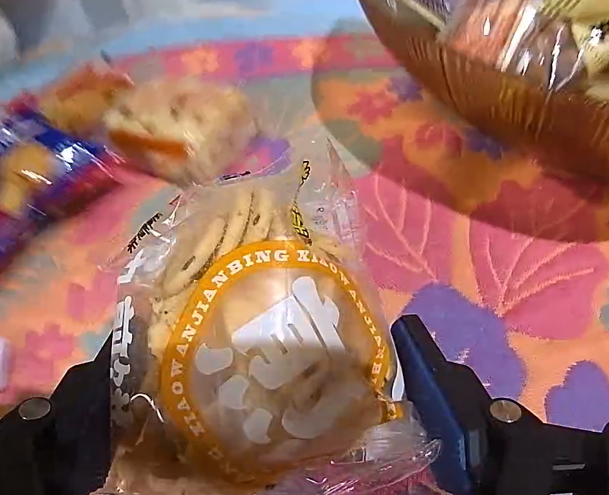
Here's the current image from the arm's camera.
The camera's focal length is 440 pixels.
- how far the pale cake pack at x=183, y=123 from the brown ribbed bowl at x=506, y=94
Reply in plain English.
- It's about 14.3 centimeters.
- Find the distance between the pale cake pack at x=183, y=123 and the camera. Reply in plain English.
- Maybe 19.7 centimeters.
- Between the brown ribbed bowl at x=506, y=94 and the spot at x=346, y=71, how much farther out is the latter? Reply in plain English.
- Close to 12.2 centimeters.
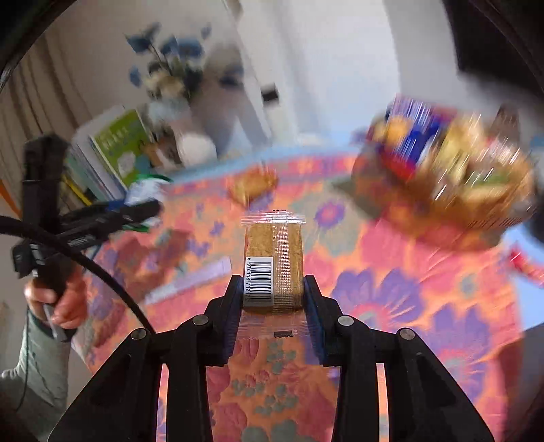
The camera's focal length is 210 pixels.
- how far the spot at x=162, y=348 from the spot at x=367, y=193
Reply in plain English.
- It's about 27.1 centimeters.
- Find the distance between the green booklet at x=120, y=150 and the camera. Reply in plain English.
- Maybe 44.6 centimeters.
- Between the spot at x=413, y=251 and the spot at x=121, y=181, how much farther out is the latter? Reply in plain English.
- Close to 28.7 centimeters.
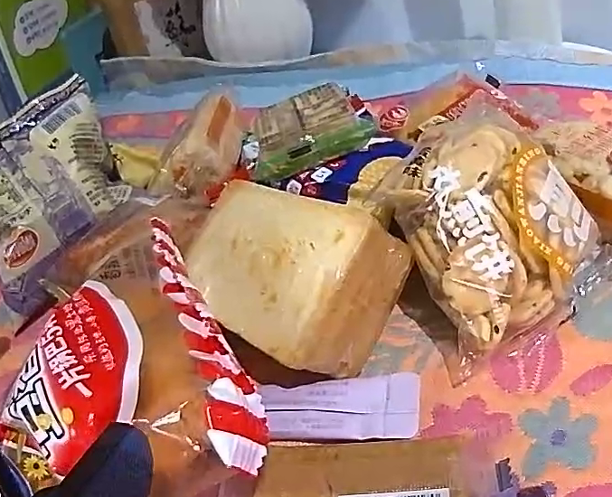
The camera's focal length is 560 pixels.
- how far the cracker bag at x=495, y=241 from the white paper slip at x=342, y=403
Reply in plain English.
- It's about 7.3 centimeters.
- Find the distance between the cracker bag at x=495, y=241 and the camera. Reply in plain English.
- Maybe 17.2 centimeters.
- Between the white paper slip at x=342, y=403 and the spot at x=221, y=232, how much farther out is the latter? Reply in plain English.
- Close to 2.9 centimeters.
